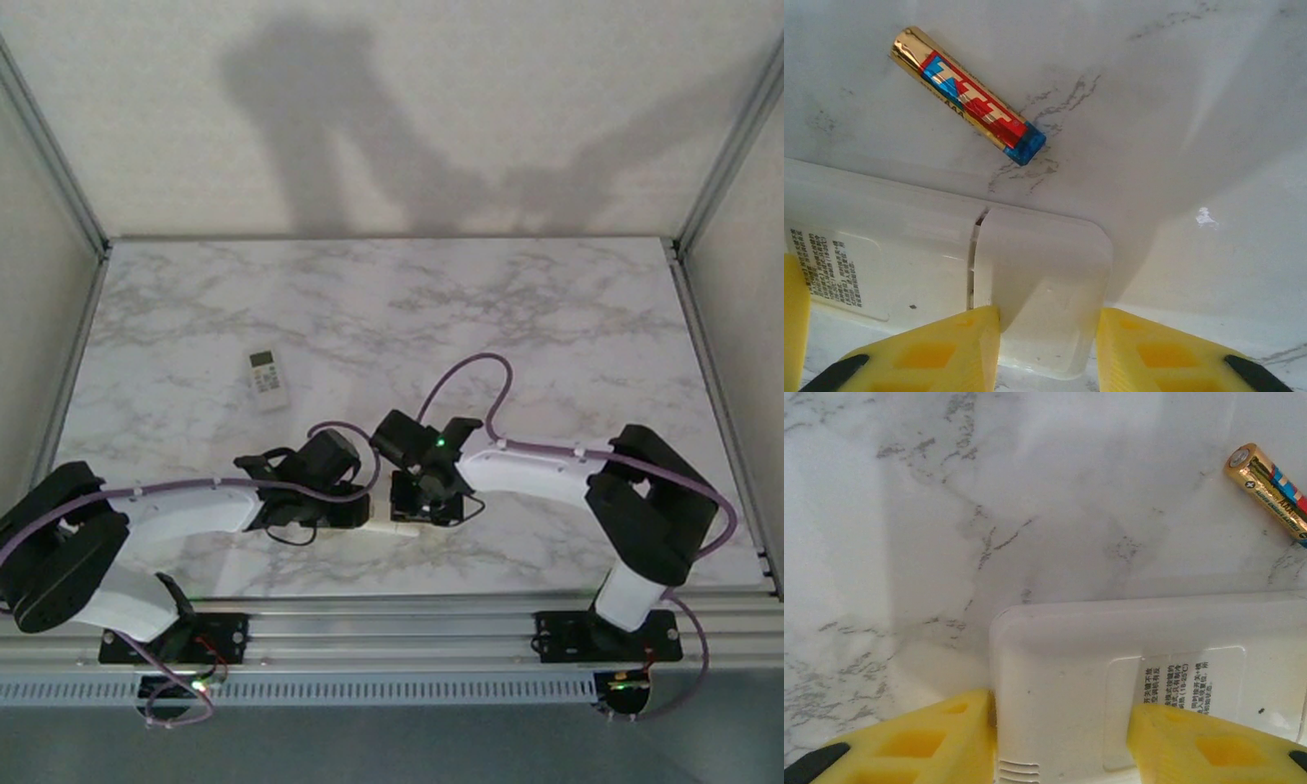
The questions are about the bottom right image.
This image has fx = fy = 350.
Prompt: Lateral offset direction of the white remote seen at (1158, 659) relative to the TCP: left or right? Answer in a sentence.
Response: In this image, the white remote seen at (1158, 659) sits on the gripper's right.

